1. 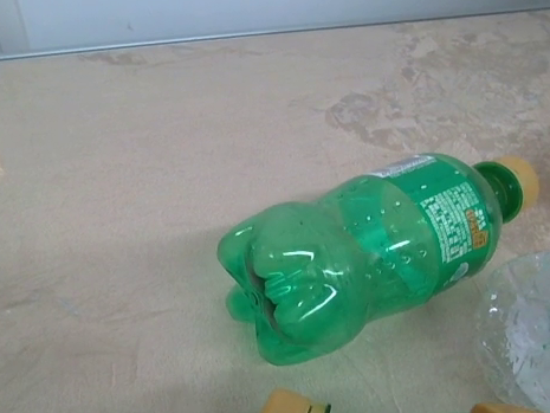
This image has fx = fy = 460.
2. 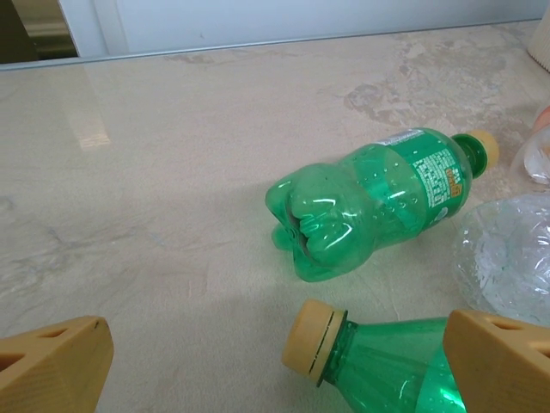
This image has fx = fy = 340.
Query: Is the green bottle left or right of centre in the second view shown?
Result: right
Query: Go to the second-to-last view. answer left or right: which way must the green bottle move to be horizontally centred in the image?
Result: left
